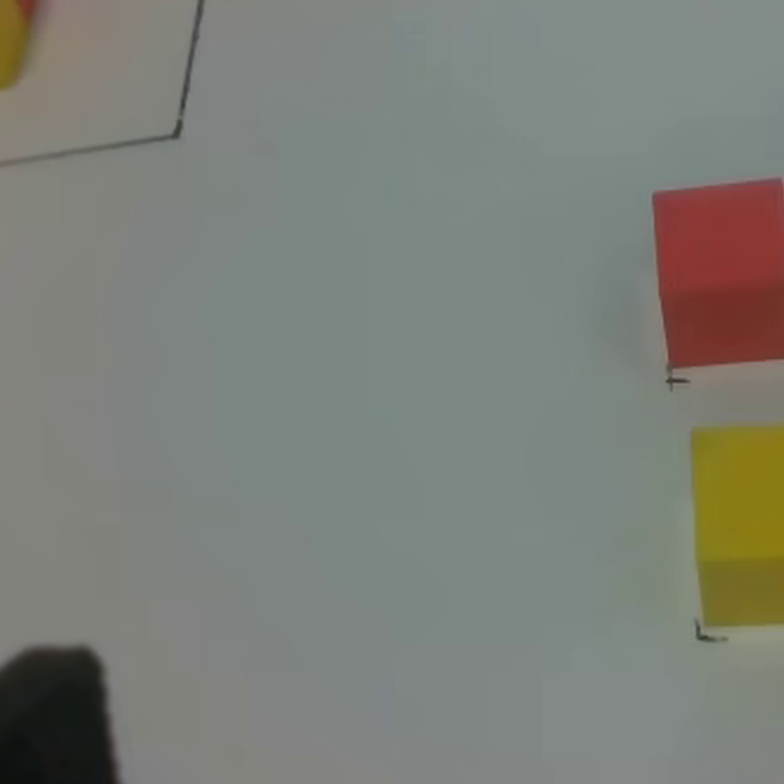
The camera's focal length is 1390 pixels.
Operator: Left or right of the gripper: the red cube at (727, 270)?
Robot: I'd say right.
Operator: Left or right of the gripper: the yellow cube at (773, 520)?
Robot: I'd say right.
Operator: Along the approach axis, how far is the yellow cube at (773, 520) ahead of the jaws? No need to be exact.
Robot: It's 0.21 metres.
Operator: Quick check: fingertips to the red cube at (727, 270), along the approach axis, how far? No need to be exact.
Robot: 0.29 metres or so.
